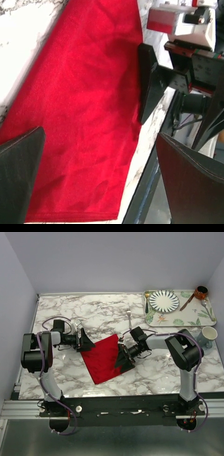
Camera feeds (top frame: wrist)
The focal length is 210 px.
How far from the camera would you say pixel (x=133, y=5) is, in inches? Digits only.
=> 9.7
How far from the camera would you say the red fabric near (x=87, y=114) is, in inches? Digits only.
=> 8.0
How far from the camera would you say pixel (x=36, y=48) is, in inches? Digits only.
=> 5.5
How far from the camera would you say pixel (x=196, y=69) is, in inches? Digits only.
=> 10.6
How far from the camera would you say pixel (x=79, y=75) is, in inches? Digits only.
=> 7.3
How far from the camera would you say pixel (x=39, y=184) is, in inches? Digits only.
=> 6.3
